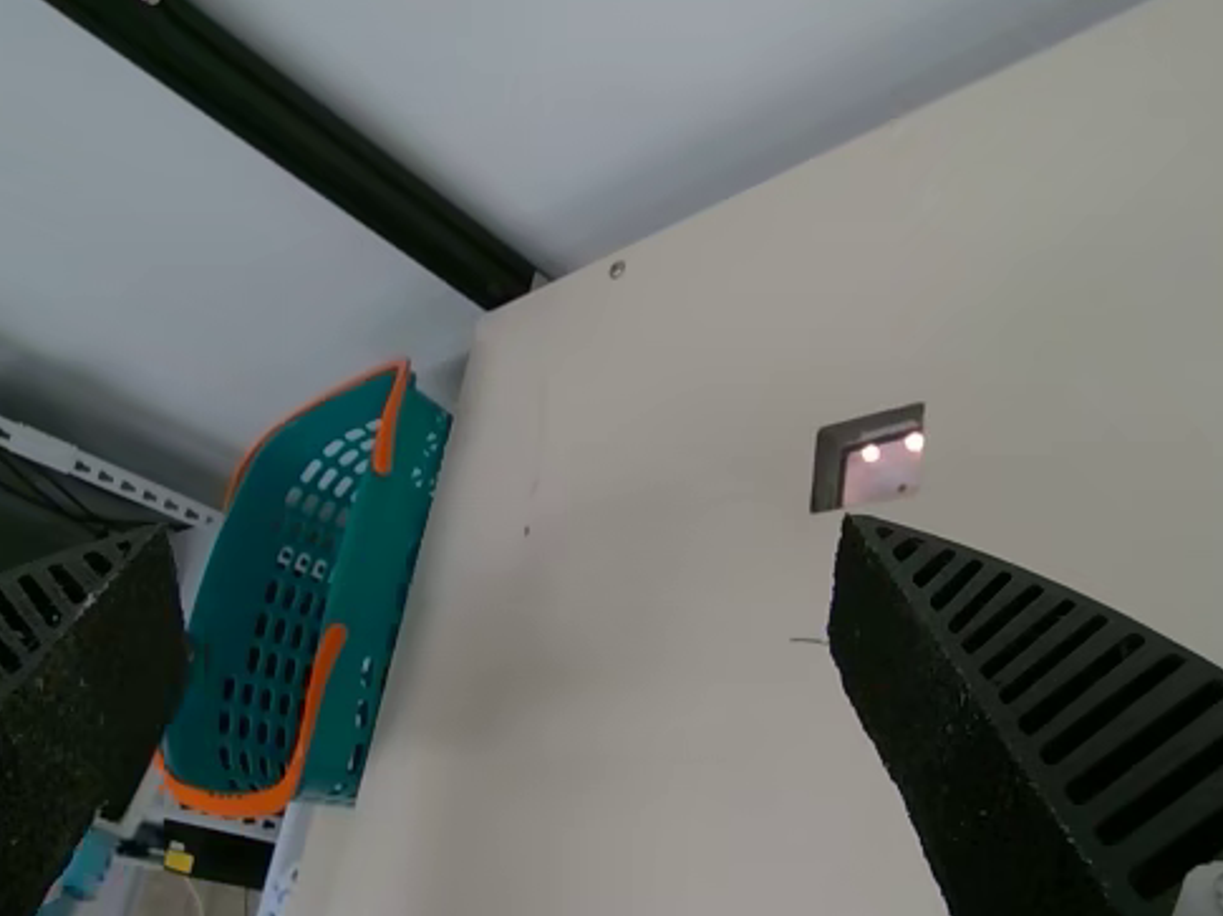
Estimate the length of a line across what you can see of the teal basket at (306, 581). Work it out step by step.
Actual span ≈ 38.5 cm
Opposite edges: (245, 819), (356, 381)
Apparent span = √((356 - 245)² + (819 - 381)²) = 452 px
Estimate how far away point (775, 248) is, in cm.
61.0
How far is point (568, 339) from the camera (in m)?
0.740
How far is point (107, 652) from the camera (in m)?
0.099
